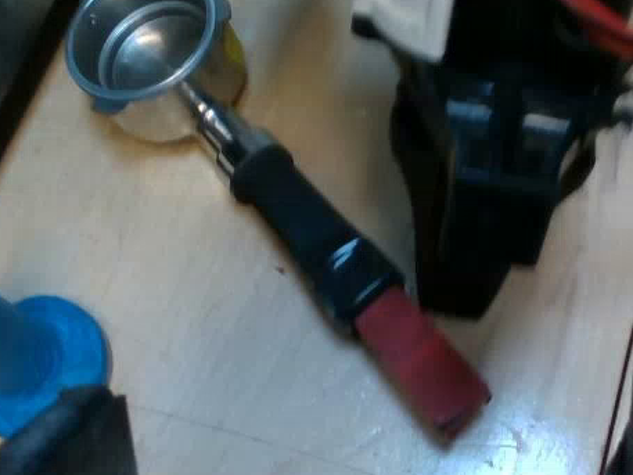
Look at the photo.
(1) What's the depth to the counter at column 179, row 312? In m, please. Round it. Just the number.
Solution: 0.31
(2) The point at column 36, row 320 nearer to the lens than the point at column 284, row 54? Return a boolean.
Solution: true
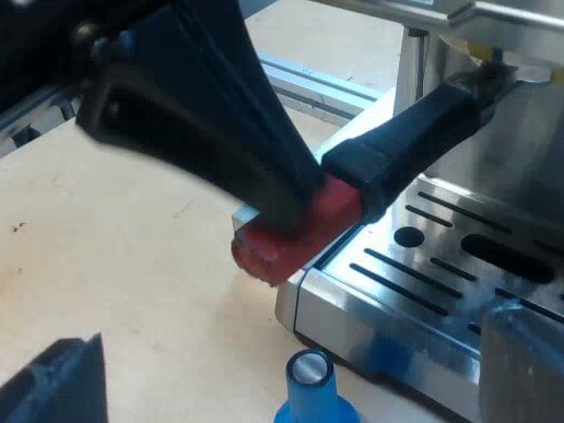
(3) What's the depth to the espresso machine at column 542, row 118? In m, please. Round it. Just the number.
Solution: 0.38
(4) The dark handle at column 411, row 139 nearer to the lens than the drip tray at column 465, row 270? Return a boolean.
Solution: true
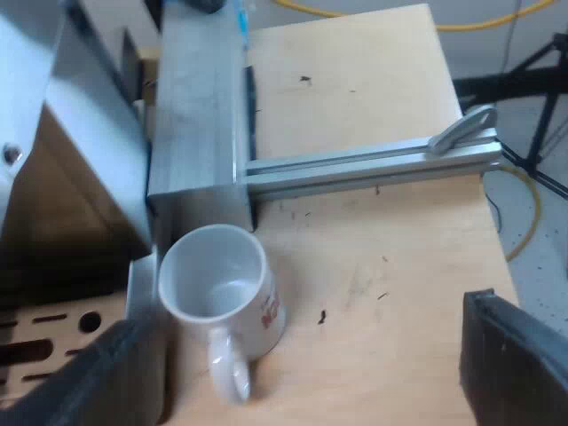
(5) What's the depth to the aluminium post at column 195, row 115? In m, please. Round it. Just the number.
Solution: 0.51
(6) The white mug at column 222, row 289 nearer to the lens than the point at column 106, row 180? Return a boolean.
Solution: false
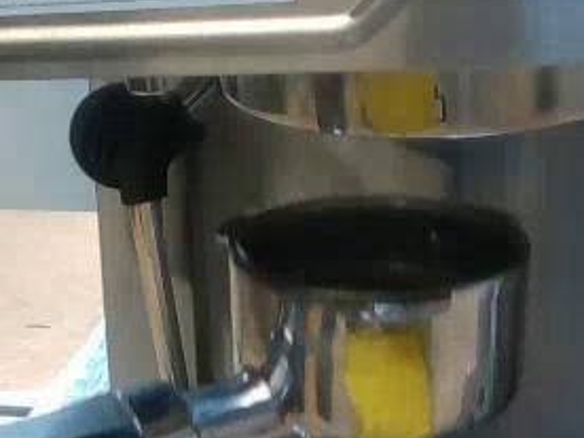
(7) What's the depth to the metal holder at column 381, row 329? In m, please. Round it. Just the number.
Solution: 0.25
(8) The point at column 369, row 339 nearer to the lens than the steam wand at column 149, row 257? Return a boolean.
Solution: true
